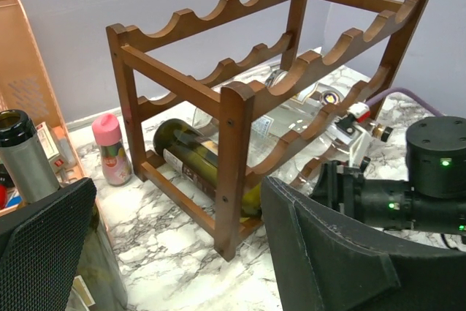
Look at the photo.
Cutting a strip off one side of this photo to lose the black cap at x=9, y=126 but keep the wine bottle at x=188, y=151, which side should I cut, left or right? Left
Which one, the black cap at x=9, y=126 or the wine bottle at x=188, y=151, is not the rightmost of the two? The black cap
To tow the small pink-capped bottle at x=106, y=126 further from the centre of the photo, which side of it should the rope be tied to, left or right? Left
